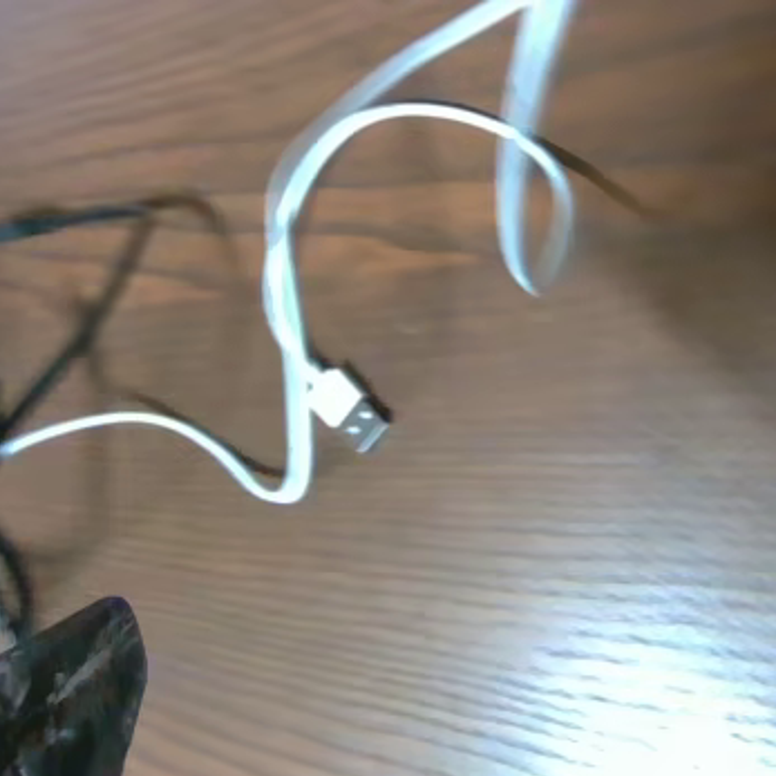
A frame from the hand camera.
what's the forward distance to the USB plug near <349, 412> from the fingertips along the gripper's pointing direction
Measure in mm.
133
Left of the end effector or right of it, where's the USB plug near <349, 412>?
left
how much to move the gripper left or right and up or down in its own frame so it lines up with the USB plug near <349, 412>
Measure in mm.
left: 45, down: 27
